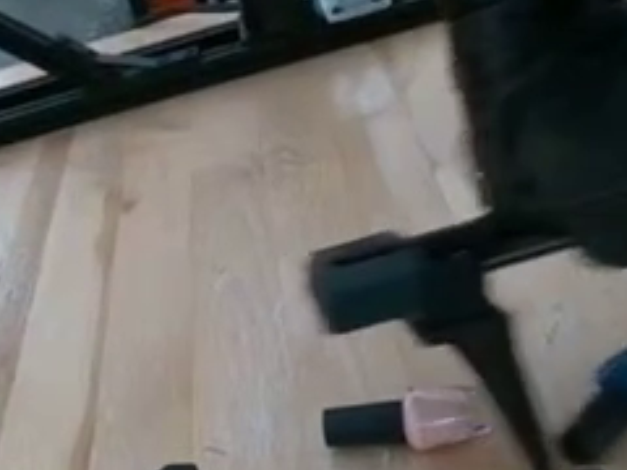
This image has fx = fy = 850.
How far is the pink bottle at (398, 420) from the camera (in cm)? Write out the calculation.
Physical span ≈ 6.0 cm
Endpoints: (322, 420), (482, 420)
Span in pixels = 482 - 322 = 160 px
Distance from the camera = focal length × physical span / span in pixels = 850 × 6.0 / 160 = 31.9 cm
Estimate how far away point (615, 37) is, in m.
0.234
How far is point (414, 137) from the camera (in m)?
0.504
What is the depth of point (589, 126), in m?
0.217
